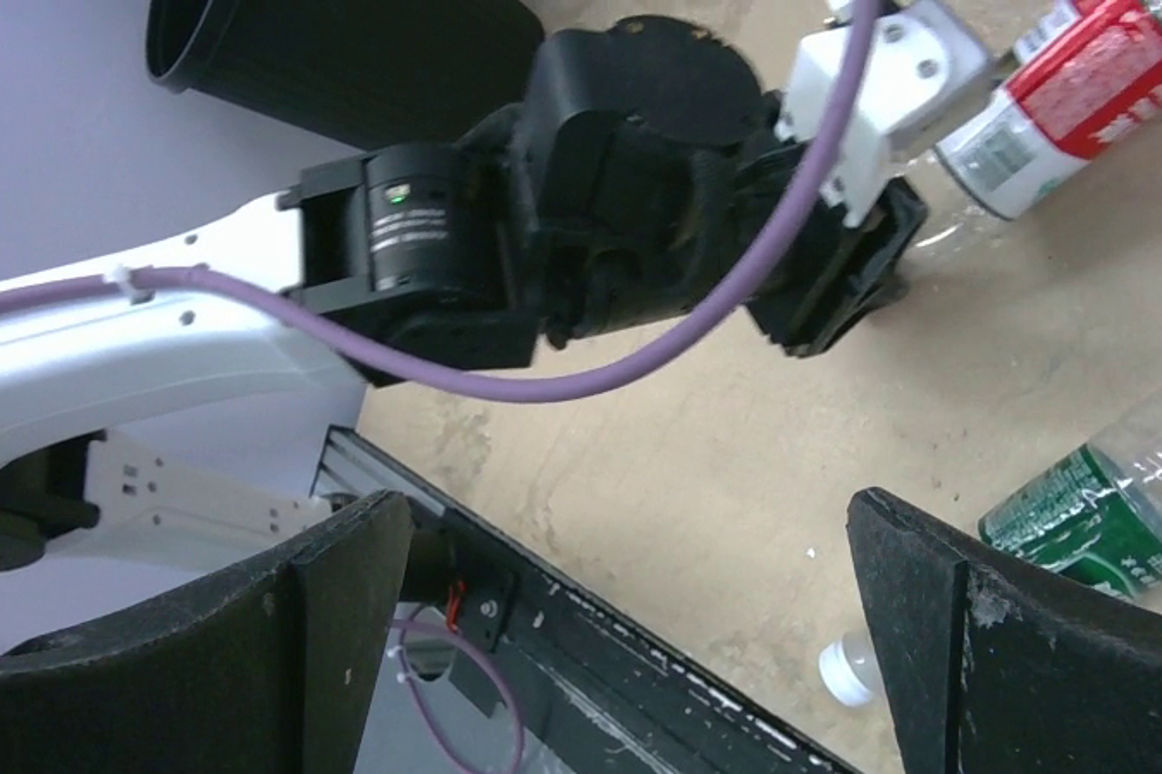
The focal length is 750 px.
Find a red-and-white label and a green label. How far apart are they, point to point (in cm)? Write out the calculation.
Red-and-white label: at (1111, 69), depth ≈ 28.2 cm
Green label: at (1064, 523), depth ≈ 29.1 cm
Gap across the image ≈ 17.6 cm
Depth gap = 29.1 − 28.2 = 0.9 cm
Straight-line distance = √(gap across the image² + depth gap²) = √(17.6² + 0.9²) = 17.6 cm
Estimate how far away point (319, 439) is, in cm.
86.4
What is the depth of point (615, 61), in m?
0.216
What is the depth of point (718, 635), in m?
0.469
